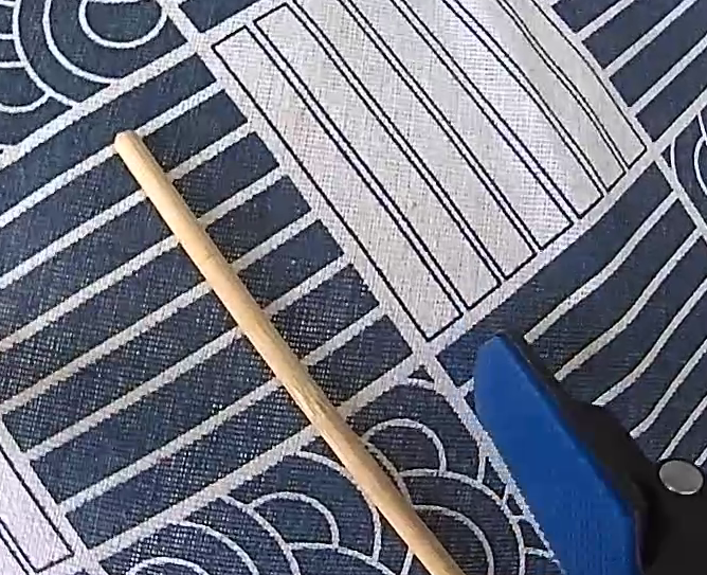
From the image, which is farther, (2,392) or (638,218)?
(638,218)

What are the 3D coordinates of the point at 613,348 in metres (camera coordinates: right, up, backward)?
(0.056, -0.015, -0.133)

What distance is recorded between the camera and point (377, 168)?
126 mm

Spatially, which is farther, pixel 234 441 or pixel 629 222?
pixel 629 222

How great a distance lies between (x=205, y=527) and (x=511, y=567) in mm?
62

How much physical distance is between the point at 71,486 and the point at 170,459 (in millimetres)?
19

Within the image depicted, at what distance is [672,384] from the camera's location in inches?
5.32

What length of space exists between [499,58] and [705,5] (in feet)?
0.246

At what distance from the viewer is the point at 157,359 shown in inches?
4.48

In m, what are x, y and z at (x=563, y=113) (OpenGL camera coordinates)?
(0.048, 0.036, -0.136)

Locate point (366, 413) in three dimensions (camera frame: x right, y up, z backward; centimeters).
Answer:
(0.3, -2.4, -12.1)

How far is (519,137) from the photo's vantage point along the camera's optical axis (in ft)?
0.436

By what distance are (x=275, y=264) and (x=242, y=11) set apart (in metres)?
0.053

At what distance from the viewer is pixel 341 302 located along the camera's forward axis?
0.399 ft

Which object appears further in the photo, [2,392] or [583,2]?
[583,2]

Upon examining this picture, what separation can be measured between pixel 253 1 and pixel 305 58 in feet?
0.055

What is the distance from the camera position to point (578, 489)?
0.282 feet

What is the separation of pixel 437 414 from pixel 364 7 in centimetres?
8.4

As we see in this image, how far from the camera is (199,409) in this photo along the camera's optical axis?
114mm

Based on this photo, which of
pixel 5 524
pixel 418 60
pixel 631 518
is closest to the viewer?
pixel 631 518

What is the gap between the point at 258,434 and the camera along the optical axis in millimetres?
116

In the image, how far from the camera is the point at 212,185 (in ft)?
0.391

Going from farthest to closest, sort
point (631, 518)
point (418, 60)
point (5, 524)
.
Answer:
1. point (418, 60)
2. point (5, 524)
3. point (631, 518)
